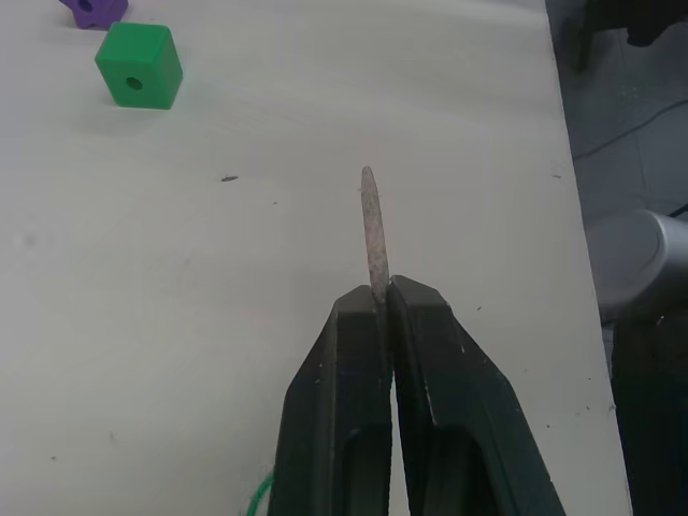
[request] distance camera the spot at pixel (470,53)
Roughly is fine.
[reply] 26 centimetres.
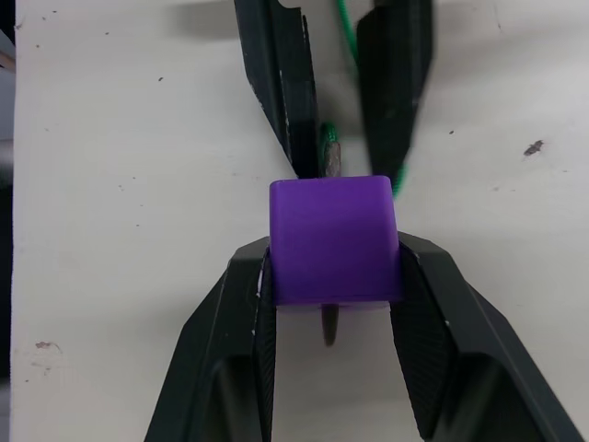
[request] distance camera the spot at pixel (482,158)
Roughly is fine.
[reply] 11 centimetres.
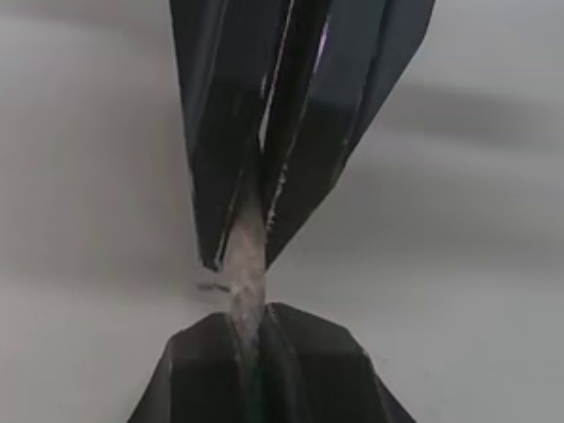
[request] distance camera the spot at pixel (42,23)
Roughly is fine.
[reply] 15 centimetres.
